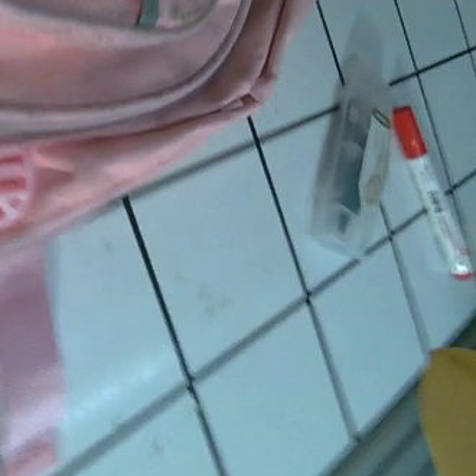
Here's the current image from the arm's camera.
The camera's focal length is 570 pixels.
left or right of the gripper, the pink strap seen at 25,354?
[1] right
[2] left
2
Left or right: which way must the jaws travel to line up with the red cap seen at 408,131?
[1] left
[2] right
2
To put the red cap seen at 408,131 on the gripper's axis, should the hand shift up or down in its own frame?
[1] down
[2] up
1
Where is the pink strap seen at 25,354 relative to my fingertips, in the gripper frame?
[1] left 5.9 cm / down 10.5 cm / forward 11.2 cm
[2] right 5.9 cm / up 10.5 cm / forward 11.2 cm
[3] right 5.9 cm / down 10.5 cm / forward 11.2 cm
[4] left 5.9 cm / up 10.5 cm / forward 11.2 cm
1
